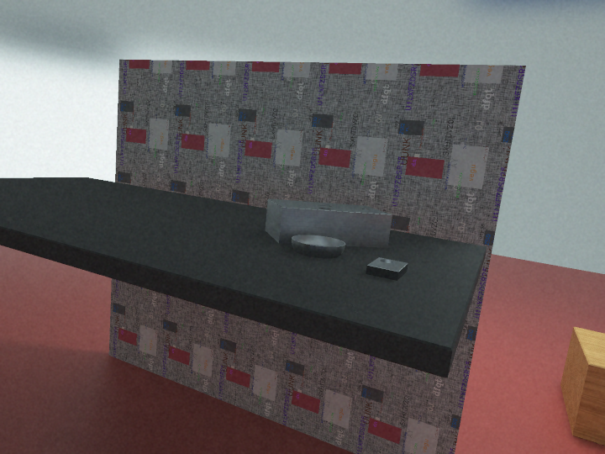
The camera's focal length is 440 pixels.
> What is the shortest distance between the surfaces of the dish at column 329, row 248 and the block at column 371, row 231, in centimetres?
1.4 cm.
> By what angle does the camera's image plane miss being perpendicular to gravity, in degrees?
80°.
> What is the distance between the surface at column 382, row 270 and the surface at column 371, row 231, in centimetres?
21.0 cm.
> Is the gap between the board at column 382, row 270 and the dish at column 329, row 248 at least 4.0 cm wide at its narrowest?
Yes.
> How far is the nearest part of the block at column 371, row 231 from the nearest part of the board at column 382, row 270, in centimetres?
13.1 cm.
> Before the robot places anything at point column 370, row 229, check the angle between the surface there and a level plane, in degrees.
90°.
